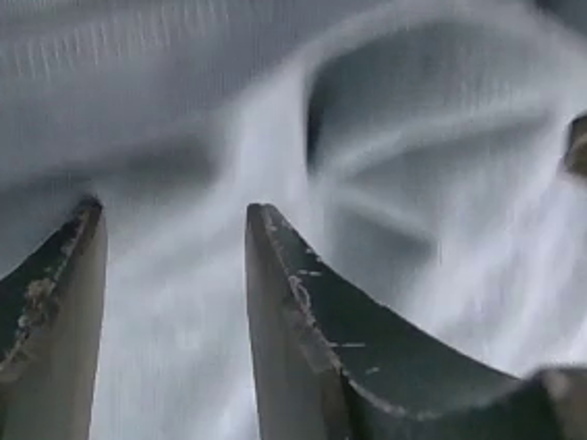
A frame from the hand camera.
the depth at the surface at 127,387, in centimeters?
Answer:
~17.8 centimeters.
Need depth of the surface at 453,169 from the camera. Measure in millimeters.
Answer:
~180 millimeters.
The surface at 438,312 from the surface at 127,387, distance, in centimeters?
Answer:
~7.5 centimeters.
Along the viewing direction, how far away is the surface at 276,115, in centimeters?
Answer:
~15.2 centimeters.
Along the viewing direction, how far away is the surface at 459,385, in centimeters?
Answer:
~7.5 centimeters.
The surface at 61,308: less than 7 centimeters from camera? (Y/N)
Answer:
N.
